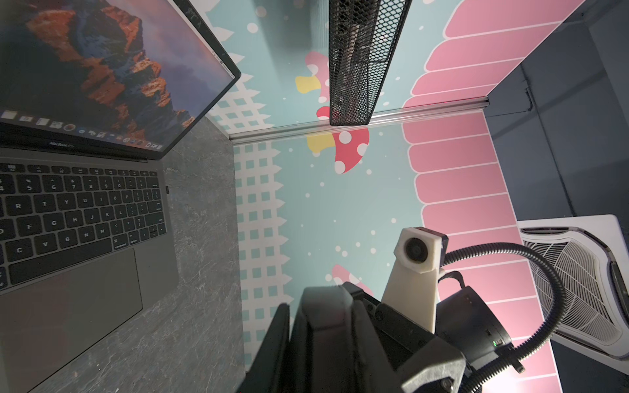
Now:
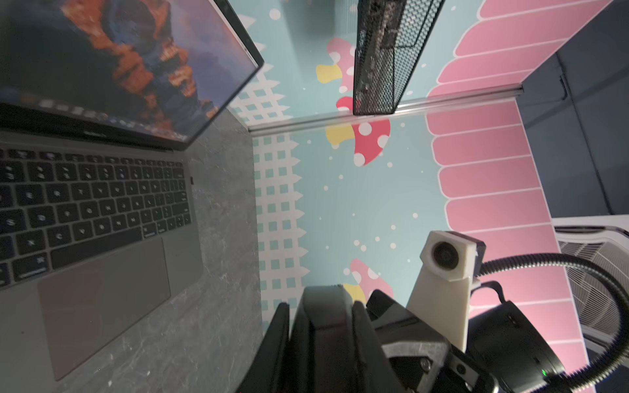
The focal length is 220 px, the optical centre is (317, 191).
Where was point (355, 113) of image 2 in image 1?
[332, 123]
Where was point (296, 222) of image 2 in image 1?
[278, 230]
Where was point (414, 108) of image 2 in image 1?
[391, 118]
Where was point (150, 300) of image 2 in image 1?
[120, 313]
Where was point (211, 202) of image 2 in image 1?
[189, 211]
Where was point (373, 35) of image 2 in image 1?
[343, 53]
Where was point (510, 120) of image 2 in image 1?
[478, 129]
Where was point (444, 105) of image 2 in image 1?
[418, 115]
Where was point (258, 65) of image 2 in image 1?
[235, 76]
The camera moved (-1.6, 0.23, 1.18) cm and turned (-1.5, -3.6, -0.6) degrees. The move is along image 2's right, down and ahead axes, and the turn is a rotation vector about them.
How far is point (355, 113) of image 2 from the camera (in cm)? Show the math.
Match in image 1: (332, 123)
Lens distortion: small
With the camera's turn undone = (332, 123) rotated by (1.5, 3.6, 0.6) degrees = (347, 116)
Parallax in x = 347 - 355 = -8 px, too small to triangulate
Depth: about 46.0 cm
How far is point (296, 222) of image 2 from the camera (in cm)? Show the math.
Match in image 1: (278, 230)
Lens distortion: small
With the camera's turn undone = (278, 230) rotated by (1.5, 3.6, 0.6) degrees = (292, 223)
Parallax in x = 292 - 296 = -4 px, too small to triangulate
Depth: about 76.9 cm
